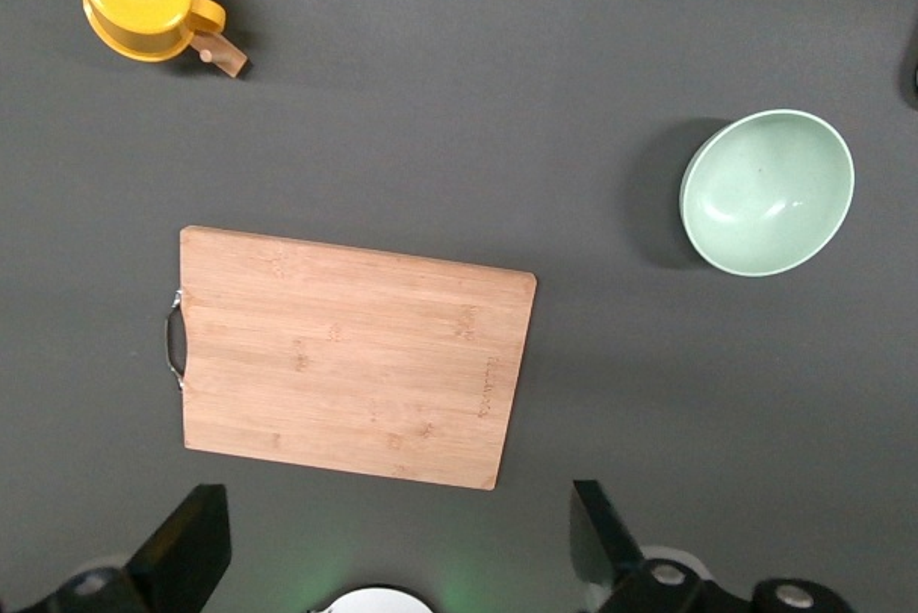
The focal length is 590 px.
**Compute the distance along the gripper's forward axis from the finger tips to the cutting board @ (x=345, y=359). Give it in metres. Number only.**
0.408

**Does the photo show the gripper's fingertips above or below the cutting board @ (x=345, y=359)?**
below

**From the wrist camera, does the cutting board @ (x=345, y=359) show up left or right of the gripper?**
left

